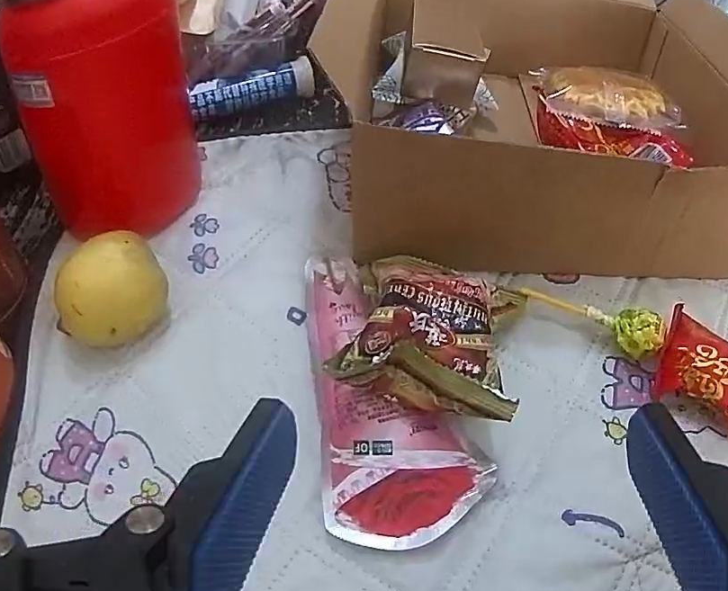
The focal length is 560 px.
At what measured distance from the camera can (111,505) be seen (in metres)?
0.209

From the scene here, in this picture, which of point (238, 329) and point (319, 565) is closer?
point (319, 565)

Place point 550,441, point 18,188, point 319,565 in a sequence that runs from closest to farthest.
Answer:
point 319,565 < point 550,441 < point 18,188

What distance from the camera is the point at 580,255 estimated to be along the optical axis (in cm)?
27.3

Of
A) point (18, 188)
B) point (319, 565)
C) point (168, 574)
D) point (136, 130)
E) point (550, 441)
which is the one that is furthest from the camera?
point (18, 188)

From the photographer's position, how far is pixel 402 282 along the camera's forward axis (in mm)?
226

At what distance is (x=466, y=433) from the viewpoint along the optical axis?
9.06 inches

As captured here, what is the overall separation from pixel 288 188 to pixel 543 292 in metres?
0.164

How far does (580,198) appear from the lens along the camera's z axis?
0.241 meters

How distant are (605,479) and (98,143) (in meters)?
0.288

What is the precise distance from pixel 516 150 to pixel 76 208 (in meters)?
0.239

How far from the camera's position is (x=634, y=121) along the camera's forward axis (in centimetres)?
31.3

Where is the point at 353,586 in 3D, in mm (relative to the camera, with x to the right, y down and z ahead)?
(-8, 111, 191)

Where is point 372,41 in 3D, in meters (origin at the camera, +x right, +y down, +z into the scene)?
(0.001, -0.155, 0.315)

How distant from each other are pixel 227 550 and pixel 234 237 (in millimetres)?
242

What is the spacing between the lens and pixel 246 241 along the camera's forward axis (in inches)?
12.07

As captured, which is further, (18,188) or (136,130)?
(18,188)

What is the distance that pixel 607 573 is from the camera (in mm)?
186

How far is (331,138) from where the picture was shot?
0.369 m

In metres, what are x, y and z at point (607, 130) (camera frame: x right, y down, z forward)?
(0.156, -0.106, 0.320)

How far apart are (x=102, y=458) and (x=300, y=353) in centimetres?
10.8

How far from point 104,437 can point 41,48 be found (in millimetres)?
178
